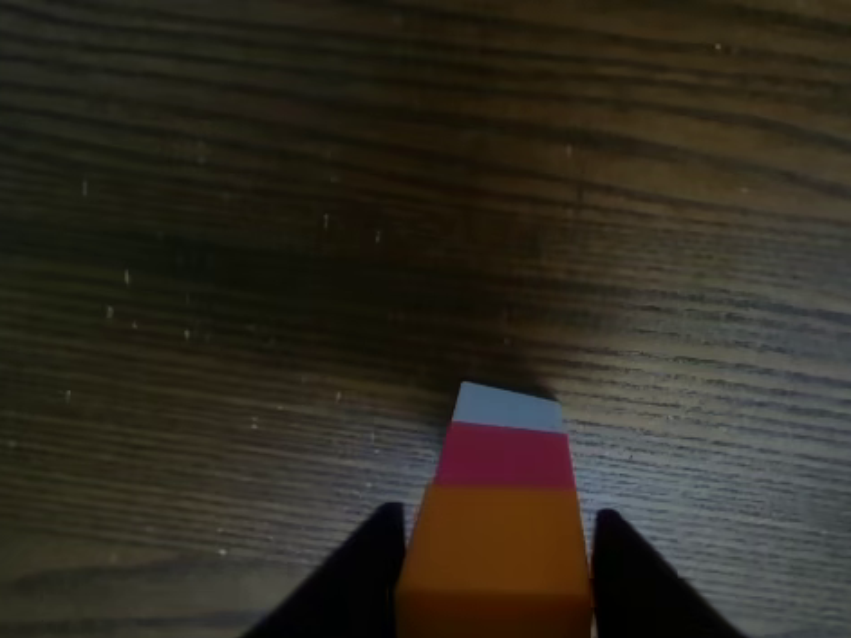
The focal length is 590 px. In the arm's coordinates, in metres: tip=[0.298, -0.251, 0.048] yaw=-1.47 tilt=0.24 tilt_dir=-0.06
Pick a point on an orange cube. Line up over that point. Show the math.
Orange cube: at (490, 588)
Spot straight below the gripper: (492, 543)
Offset right in the picture ≈ 0.001 m
Offset up in the picture ≈ 0.006 m (measured parallel to the ground, though from here the point appears below the landing spot)
Picture right, in the arm's axes = (cos(yaw), sin(yaw)) = (cos(-1.47), sin(-1.47)) = (0.101, -0.995)
Picture up, in the arm's axes = (-sin(yaw), cos(yaw)) = (0.995, 0.101)
Move = offset right * picture right + offset up * picture up = 0.001 * (0.101, -0.995) + 0.006 * (0.995, 0.101) = (0.006, 0.000) m
Goal = tip + move = (0.298, -0.251) + (0.006, 0.000) = (0.304, -0.251) m
Distance to move = sqrt(0.006^2 + 0.000^2) = 0.006 m
Lined up before moving (within 0.02 m)? 0.006 < 0.02, so yes
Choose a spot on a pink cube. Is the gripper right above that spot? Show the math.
Pink cube: at (504, 458)
Spot straight below the gripper: (492, 543)
Offset right in the picture ≈ 0.002 m
Offset up in the picture ≈ 0.008 m
Picture right, in the arm's axes = (cos(yaw), sin(yaw)) = (cos(-1.47), sin(-1.47)) = (0.101, -0.995)
Picture up, in the arm's axes = (-sin(yaw), cos(yaw)) = (0.995, 0.101)
Move = offset right * picture right + offset up * picture up = 0.002 * (0.101, -0.995) + 0.008 * (0.995, 0.101) = (0.008, -0.001) m
Goal = tip + move = (0.298, -0.251) + (0.008, -0.001) = (0.306, -0.252) m
Distance to move = sqrt(0.008^2 + (-0.001)^2) = 0.008 m
Lined up (within 0.02 m)? 0.008 < 0.02, so yes
